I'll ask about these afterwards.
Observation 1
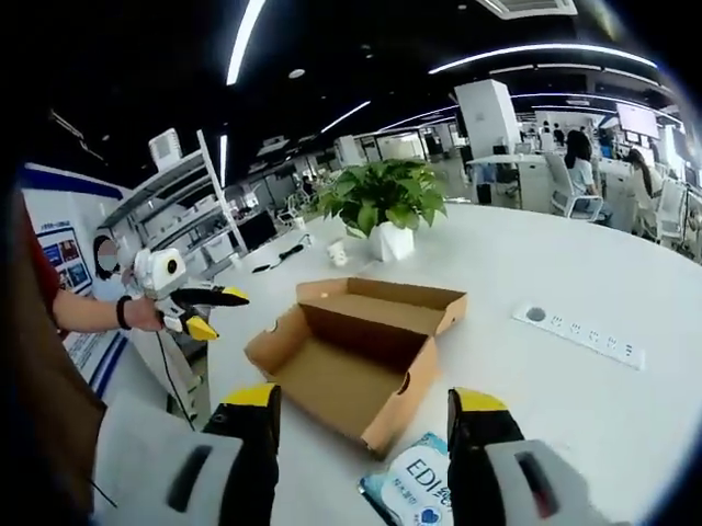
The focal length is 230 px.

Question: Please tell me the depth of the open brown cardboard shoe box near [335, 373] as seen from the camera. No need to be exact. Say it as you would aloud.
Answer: Fifteen inches.

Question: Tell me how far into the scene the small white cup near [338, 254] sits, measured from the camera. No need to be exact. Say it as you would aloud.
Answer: Thirty inches.

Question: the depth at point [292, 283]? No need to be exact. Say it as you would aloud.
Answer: Thirty-one inches.

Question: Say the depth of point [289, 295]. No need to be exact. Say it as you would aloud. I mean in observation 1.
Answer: Twenty-eight inches.

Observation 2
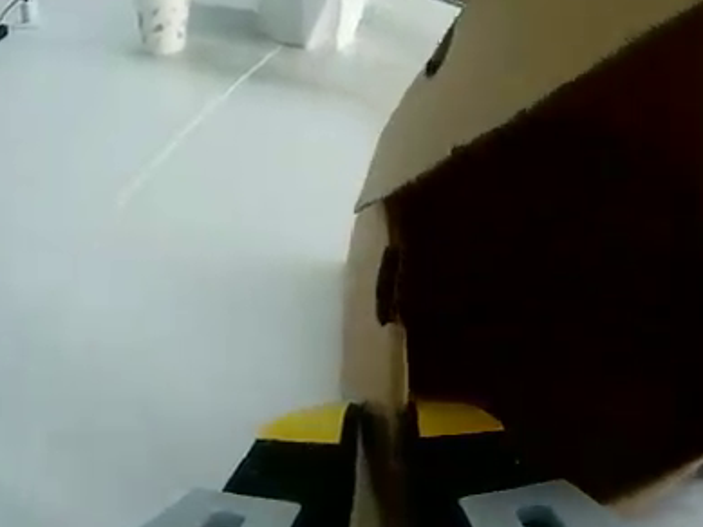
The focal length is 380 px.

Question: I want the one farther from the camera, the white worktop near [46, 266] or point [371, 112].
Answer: Point [371, 112].

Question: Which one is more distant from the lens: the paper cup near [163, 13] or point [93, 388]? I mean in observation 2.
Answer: The paper cup near [163, 13].

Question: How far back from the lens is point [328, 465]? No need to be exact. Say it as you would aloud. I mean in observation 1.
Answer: Nine inches.

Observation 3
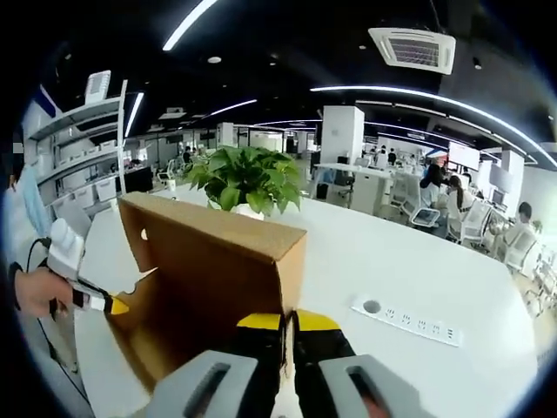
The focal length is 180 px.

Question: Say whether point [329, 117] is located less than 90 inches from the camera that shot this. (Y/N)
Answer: N.

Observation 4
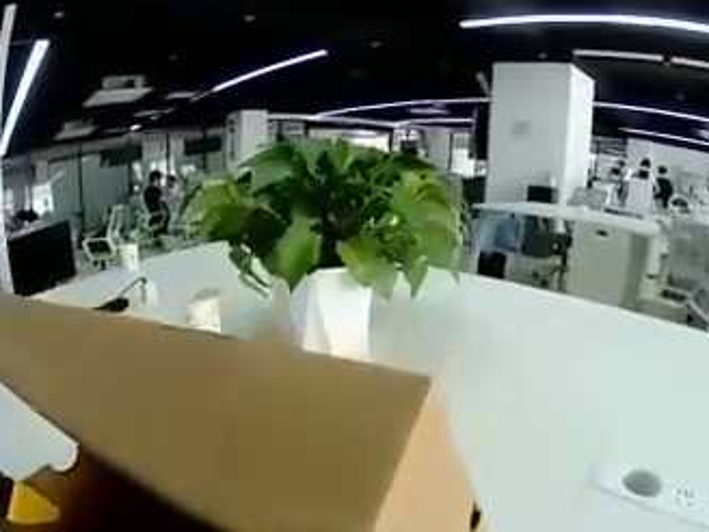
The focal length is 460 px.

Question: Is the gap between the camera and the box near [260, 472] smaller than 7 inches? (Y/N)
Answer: Y.

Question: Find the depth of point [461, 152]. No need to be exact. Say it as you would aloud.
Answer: Two hundred forty-one inches.

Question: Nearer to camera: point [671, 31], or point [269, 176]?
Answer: Point [269, 176].

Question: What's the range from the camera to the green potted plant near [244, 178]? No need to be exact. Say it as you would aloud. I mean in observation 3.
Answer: Twenty inches.

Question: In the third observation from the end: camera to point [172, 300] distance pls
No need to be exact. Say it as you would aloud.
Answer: Seven inches.

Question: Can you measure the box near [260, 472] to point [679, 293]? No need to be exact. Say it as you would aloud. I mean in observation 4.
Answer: One hundred fifteen inches.

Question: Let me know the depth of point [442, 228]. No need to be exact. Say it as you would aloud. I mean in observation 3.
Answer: Sixty-eight inches.

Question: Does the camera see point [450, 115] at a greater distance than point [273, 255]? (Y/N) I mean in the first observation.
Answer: Y.

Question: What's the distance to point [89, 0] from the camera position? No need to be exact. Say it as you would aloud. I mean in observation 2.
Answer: Eighteen inches.

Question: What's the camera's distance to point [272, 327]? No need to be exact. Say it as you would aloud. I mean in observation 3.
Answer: Three inches.

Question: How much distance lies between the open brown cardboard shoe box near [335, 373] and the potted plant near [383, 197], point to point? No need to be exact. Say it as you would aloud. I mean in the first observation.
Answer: Seventeen inches.

